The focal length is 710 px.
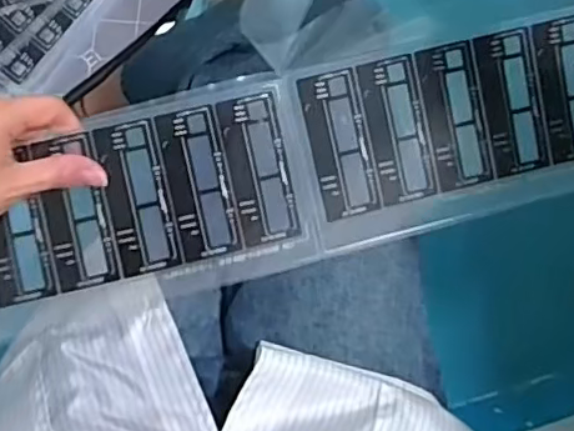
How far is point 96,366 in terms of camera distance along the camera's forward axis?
1.589 ft

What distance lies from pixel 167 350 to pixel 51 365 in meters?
0.080

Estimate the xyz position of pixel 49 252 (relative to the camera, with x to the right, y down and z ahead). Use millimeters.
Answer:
(-137, 21, 405)

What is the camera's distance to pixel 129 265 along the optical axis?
0.411m

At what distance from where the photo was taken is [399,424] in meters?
0.490

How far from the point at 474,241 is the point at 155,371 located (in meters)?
0.763

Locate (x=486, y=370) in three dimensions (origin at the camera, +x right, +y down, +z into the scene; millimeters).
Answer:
(301, 231, 1153)

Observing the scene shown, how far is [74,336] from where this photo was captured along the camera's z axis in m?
0.503

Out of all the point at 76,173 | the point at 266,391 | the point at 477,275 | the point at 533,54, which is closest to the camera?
the point at 76,173

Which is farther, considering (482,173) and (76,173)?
(482,173)

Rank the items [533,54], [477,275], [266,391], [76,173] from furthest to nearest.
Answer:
[477,275] > [266,391] > [533,54] > [76,173]

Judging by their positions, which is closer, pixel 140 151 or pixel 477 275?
pixel 140 151

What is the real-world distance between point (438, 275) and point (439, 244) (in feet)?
0.162

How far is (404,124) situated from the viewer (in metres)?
0.431

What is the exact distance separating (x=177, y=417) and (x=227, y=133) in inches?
7.26

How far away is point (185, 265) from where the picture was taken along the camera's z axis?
418mm

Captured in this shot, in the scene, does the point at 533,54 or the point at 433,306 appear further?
the point at 433,306

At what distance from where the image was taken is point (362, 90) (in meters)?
0.421

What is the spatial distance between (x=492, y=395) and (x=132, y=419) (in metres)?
0.813

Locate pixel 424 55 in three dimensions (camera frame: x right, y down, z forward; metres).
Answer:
(0.081, -0.095, 0.421)

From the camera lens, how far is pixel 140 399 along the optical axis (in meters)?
0.471

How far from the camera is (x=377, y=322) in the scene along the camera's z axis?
1.680ft

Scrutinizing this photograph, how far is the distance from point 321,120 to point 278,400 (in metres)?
0.187
